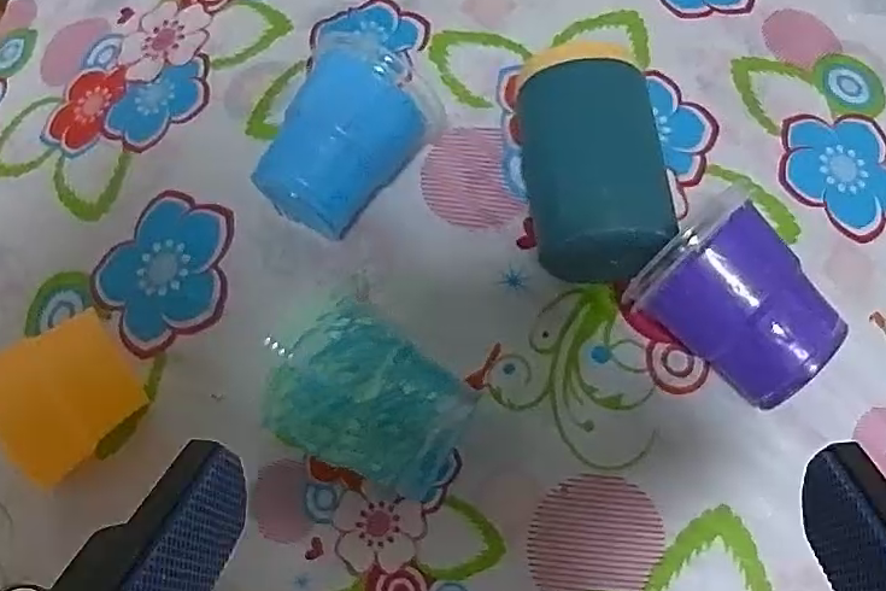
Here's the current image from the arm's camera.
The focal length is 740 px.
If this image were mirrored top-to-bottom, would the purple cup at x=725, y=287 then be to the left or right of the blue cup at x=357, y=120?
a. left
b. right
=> b. right
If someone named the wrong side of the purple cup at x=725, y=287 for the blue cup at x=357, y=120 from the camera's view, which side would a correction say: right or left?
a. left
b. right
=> a. left
